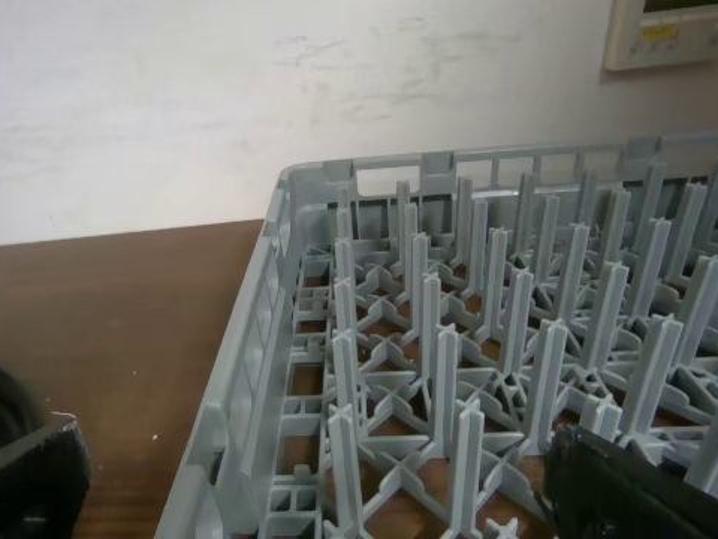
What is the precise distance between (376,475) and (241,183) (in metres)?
0.42

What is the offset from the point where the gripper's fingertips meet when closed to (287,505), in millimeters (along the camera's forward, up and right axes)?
(156, -88, -29)

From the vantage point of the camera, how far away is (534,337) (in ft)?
1.21

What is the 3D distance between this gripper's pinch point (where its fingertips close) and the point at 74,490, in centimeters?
4.6

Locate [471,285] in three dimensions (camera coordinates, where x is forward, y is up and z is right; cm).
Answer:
(43.9, -1.4, 9.8)

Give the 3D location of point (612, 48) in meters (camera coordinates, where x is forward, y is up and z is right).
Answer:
(0.548, 0.240, 0.273)

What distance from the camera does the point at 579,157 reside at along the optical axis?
46.9 cm

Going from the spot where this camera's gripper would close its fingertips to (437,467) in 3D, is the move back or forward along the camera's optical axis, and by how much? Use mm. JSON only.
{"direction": "forward", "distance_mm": 183}

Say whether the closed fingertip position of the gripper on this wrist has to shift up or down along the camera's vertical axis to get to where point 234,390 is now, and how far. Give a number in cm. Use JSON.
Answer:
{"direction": "down", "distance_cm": 2.1}

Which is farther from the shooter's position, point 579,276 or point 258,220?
point 258,220

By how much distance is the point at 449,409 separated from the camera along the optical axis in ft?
0.91

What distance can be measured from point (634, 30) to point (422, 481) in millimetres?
525

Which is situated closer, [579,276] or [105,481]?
[105,481]

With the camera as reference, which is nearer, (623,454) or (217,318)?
(623,454)

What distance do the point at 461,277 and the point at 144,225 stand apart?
1.344ft

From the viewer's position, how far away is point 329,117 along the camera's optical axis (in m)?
0.57

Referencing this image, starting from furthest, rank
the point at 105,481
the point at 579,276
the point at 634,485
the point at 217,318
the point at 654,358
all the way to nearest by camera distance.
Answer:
1. the point at 217,318
2. the point at 579,276
3. the point at 105,481
4. the point at 654,358
5. the point at 634,485

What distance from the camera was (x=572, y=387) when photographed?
0.31 meters

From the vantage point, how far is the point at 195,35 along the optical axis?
51.0cm

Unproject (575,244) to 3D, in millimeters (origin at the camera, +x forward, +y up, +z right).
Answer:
(344, 17, 146)

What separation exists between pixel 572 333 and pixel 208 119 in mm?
440

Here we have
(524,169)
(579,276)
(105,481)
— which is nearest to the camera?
(105,481)

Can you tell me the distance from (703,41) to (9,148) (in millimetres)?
798

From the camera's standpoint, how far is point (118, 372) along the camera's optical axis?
1.235ft

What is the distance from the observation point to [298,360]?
0.35m

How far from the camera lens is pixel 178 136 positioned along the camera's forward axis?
1.841 ft

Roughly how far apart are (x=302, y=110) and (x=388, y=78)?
103 mm
